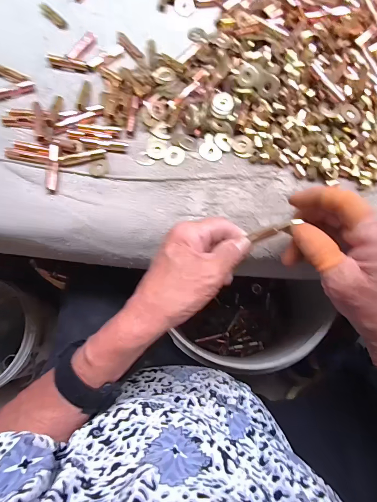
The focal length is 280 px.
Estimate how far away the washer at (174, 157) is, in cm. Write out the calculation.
Endpoints: (164, 156), (185, 156)
Real size ≈ 2.3 cm
Apparent size = 185 - 164 = 21 px
Depth = focal length × real size / apparent size = 280 × 2.3 / 21 = 30.7 cm
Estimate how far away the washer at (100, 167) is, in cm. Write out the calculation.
Endpoints: (88, 167), (109, 167)
Real size ≈ 2.2 cm
Apparent size = 109 - 88 = 21 px
Depth = focal length × real size / apparent size = 280 × 2.2 / 21 = 29.3 cm
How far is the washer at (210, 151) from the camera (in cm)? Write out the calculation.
Endpoints: (198, 151), (222, 151)
Real size ≈ 2.5 cm
Apparent size = 222 - 198 = 24 px
Depth = focal length × real size / apparent size = 280 × 2.5 / 24 = 29.2 cm
